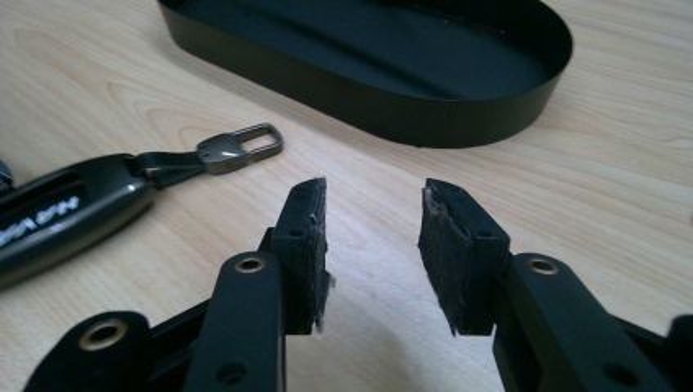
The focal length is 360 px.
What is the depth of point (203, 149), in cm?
17.2
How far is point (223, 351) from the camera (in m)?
0.05
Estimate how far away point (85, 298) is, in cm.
13.4
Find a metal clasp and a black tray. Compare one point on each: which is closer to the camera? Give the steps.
Metal clasp: pixel (223, 152), depth ~ 17.2 cm
Black tray: pixel (433, 72), depth ~ 22.7 cm
Compare the depths: 17.2 < 22.7
Closer: metal clasp
